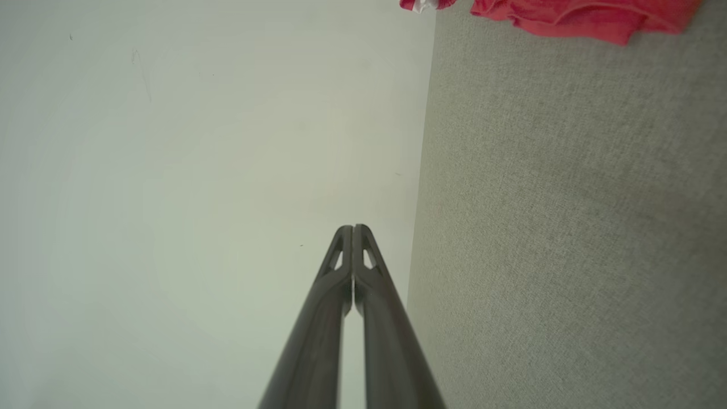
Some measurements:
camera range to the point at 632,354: 126mm
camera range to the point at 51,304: 555mm
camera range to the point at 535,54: 180mm
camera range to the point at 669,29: 98mm
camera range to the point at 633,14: 105mm
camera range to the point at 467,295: 294mm
